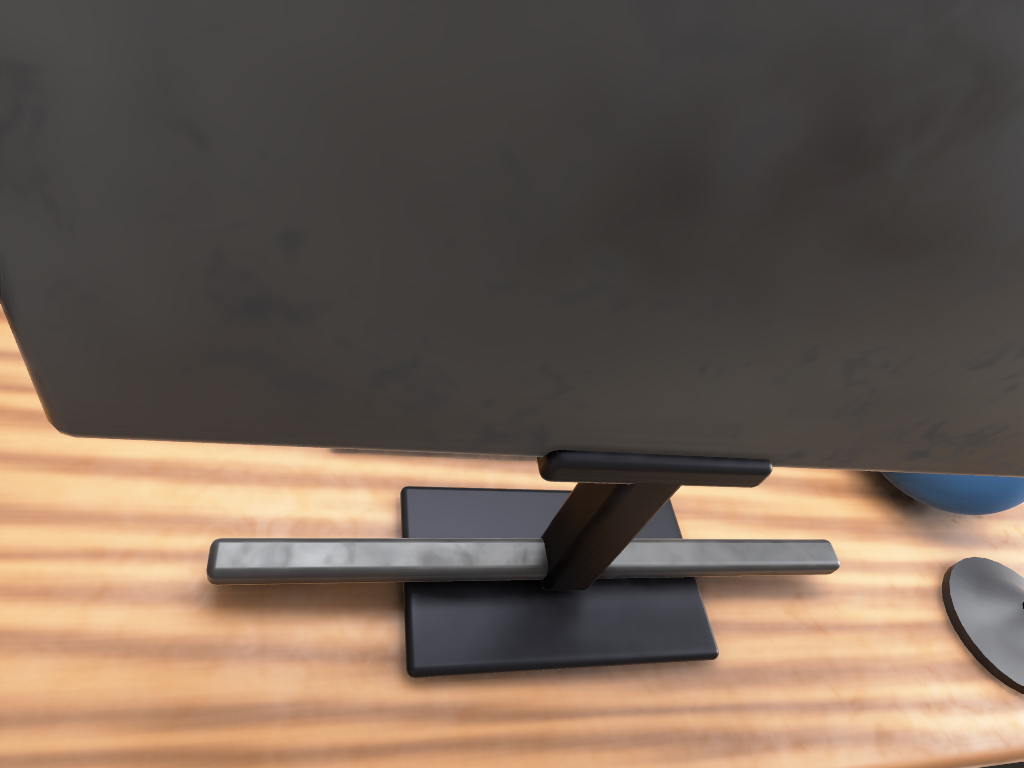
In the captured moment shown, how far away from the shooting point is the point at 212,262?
0.923 ft

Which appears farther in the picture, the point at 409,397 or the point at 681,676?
the point at 681,676

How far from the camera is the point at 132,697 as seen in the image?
0.486 meters

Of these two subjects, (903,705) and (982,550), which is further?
(982,550)

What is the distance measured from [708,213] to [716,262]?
0.032 metres

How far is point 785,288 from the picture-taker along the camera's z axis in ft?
1.126

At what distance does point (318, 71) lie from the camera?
225 mm

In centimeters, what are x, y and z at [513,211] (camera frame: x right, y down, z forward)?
(0.1, -7.4, 28.2)

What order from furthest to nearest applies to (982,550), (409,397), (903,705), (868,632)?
(982,550) → (868,632) → (903,705) → (409,397)

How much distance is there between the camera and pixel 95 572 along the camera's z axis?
0.532 meters

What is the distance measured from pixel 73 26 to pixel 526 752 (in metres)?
0.550

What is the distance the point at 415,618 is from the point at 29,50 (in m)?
0.475

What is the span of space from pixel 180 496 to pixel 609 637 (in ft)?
1.343

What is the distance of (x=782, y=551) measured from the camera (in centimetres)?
68.2

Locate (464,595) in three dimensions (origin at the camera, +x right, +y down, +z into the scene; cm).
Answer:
(-4.3, 19.0, 58.9)

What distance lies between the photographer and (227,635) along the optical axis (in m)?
0.530

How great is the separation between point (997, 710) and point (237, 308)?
83.6cm

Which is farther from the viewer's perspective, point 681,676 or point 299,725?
point 681,676

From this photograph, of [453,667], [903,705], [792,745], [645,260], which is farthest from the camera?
[903,705]

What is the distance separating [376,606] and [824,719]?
1.443ft

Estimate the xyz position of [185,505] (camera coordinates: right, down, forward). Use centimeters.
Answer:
(-29.2, 10.9, 58.7)

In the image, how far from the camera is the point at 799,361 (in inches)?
15.57

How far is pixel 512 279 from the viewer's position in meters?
0.312
